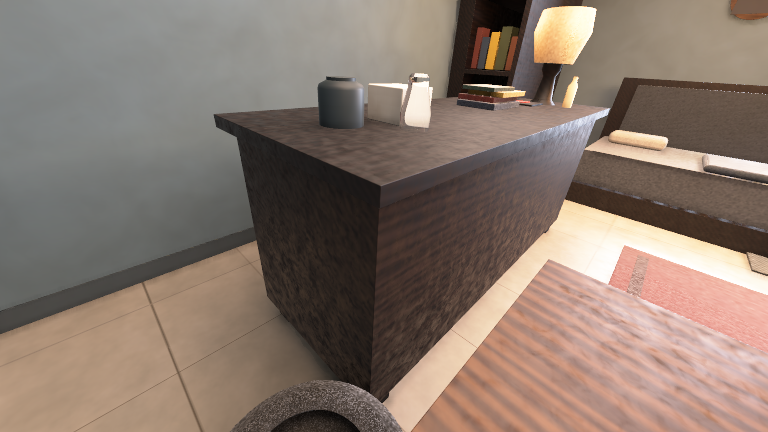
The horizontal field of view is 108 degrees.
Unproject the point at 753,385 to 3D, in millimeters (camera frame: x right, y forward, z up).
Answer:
(609, 467, -279)

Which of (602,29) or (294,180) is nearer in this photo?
(294,180)

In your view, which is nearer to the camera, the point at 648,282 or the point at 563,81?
the point at 648,282

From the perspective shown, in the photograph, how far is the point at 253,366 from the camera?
4.265ft

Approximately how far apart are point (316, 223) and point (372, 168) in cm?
33.3

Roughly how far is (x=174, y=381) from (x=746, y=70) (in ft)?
18.232

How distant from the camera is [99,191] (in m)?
1.448

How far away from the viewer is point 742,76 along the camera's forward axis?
3040 mm

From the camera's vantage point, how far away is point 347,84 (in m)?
0.914

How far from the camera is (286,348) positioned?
4.557 ft

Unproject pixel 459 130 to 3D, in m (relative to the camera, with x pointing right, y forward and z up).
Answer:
(0.278, 1.045, 0.315)

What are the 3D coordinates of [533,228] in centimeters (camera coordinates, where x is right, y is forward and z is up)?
(101.5, 192.5, -8.5)

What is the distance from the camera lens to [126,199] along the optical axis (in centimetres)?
153.7

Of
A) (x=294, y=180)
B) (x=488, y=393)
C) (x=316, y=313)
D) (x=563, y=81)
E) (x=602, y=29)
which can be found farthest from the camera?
(x=563, y=81)

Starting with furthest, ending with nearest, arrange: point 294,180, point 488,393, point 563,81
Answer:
1. point 563,81
2. point 294,180
3. point 488,393

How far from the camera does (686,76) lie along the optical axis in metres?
3.312

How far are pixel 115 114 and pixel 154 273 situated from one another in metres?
0.938

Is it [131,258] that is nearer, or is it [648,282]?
[131,258]

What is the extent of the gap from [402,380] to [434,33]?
115.86 inches

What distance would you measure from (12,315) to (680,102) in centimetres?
566.3

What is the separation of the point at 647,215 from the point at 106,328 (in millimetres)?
4208

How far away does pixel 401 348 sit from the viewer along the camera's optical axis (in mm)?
1037

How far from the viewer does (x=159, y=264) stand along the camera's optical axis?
1.761 m
